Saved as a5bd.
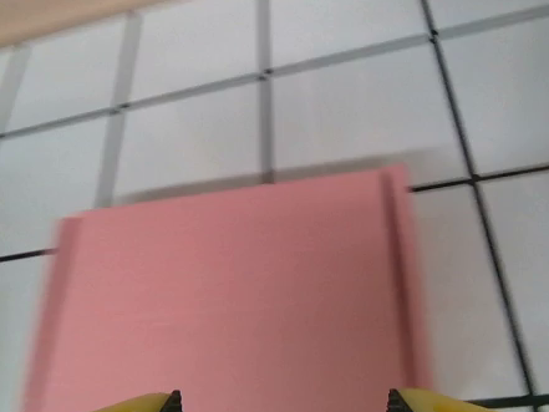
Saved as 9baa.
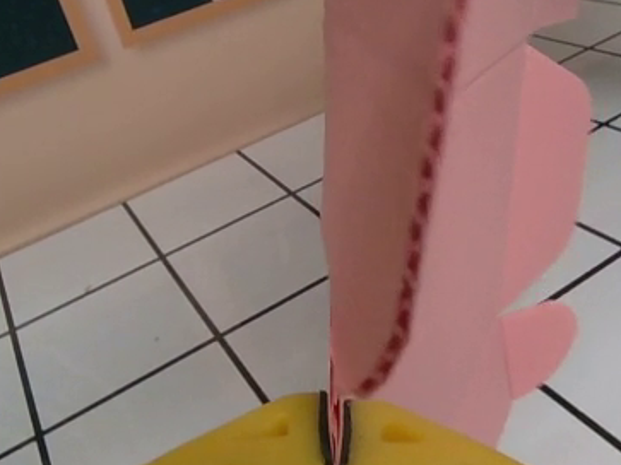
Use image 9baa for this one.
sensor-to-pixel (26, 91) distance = 50cm
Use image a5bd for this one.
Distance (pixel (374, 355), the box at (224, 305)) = 6cm
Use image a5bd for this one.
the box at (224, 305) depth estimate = 19cm
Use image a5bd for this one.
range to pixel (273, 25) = 33cm
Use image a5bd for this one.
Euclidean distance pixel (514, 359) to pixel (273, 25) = 25cm
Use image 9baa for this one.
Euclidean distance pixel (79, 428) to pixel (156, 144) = 28cm
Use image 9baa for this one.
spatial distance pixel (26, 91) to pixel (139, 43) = 9cm
